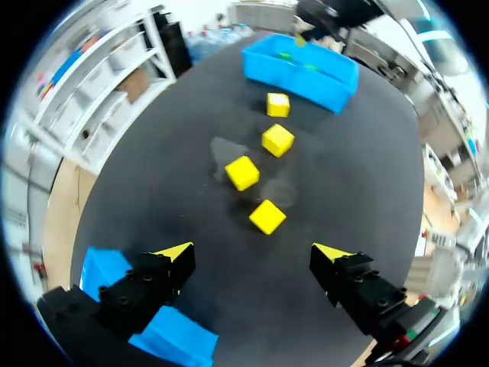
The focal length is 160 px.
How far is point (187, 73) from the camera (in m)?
0.325
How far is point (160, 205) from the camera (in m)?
0.221
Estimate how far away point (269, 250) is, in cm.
20.1
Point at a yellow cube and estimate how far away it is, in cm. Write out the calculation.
Position in the image: (267, 217)
Opposite edges: (257, 208), (277, 226)
Size in the image = √((277 − 257)² + (226 − 208)²) = 27 px
Real size ≈ 3.3 cm
Depth = focal length × real size / size in the image = 160 × 3.3 / 27 = 19.6 cm
